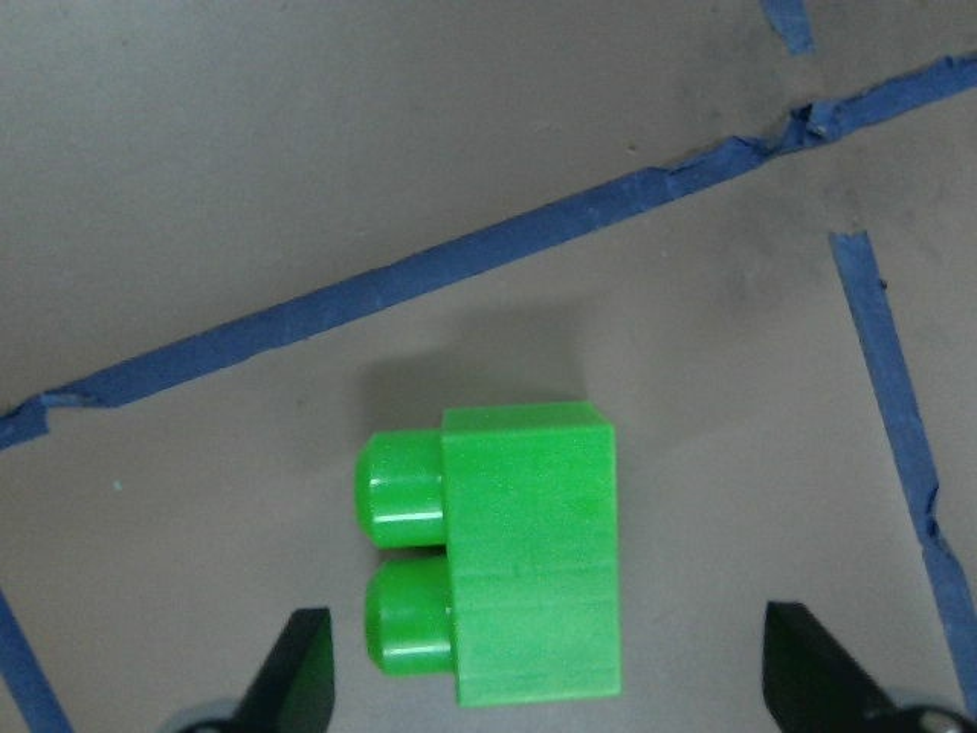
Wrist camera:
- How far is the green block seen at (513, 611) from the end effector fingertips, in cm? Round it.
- 1 centimeter, roughly.
